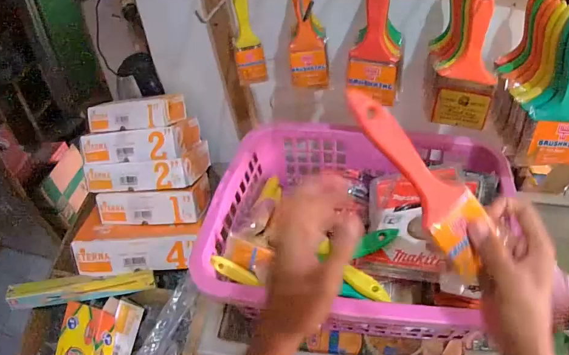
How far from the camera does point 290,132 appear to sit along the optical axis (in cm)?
63.8

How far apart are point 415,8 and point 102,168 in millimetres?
622

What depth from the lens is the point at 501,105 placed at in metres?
0.45

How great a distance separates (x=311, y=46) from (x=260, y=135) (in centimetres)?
19.1

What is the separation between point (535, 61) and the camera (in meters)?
0.39

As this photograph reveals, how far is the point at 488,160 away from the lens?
0.52 meters

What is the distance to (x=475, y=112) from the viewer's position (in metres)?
0.40

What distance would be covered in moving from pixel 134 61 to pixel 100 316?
529 mm

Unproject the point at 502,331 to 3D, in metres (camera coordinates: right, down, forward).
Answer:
(0.175, 0.124, 0.247)

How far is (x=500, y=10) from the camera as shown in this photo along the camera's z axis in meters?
0.47

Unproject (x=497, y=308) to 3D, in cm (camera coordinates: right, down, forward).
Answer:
(16.7, 10.2, 24.9)

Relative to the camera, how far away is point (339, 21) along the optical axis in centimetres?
56.5

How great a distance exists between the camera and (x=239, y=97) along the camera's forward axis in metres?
0.70

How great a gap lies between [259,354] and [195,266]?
16.8 cm

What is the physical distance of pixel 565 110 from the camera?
35.1 cm

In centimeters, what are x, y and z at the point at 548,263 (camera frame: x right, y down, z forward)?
(21.6, 6.7, 24.6)
